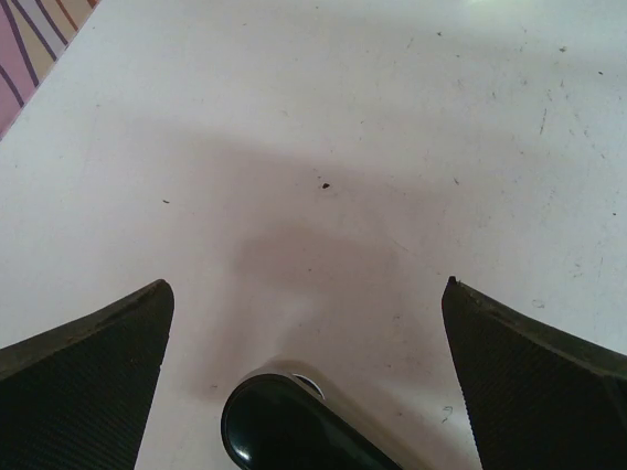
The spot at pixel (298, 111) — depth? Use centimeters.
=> roughly 22.8 centimeters
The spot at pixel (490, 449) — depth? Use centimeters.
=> roughly 11.2 centimeters
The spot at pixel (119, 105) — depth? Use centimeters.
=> roughly 24.1 centimeters
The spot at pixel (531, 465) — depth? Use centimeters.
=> roughly 9.1 centimeters
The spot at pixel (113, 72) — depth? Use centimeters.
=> roughly 25.1 centimeters
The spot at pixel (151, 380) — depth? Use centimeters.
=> roughly 12.9 centimeters
